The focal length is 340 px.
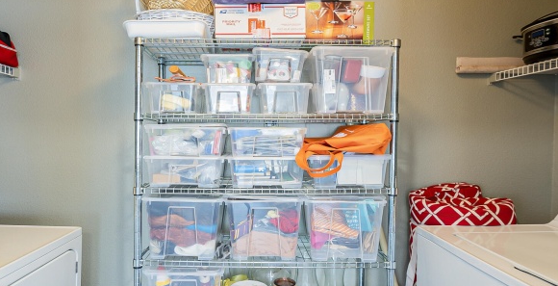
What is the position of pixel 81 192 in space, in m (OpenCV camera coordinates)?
(-1.00, 0.25, 1.70)

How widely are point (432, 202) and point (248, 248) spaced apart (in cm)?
85

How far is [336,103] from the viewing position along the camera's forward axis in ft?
4.44

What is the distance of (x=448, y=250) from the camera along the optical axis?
122 centimetres

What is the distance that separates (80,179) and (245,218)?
3.07ft

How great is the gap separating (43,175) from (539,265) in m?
2.05

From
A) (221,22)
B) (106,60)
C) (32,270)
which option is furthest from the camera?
(106,60)

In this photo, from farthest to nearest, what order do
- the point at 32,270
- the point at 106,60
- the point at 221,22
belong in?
the point at 106,60, the point at 221,22, the point at 32,270

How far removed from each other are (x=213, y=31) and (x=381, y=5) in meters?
0.87

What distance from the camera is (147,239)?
1693 mm

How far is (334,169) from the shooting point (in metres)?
1.30

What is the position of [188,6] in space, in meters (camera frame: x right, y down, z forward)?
(-0.37, -0.55, 1.37)

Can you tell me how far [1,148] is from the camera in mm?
1673

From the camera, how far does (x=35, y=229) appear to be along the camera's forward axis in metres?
1.32

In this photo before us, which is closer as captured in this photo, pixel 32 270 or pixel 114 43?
pixel 32 270

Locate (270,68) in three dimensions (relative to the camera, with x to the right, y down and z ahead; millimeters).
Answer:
(-34, -295, 1366)

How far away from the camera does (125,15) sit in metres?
1.68

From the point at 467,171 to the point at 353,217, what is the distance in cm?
80

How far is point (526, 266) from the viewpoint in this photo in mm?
984

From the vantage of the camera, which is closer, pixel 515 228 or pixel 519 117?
pixel 515 228

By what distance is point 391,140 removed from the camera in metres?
1.39

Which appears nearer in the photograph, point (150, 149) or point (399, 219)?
point (150, 149)

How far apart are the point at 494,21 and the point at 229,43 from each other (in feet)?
4.57
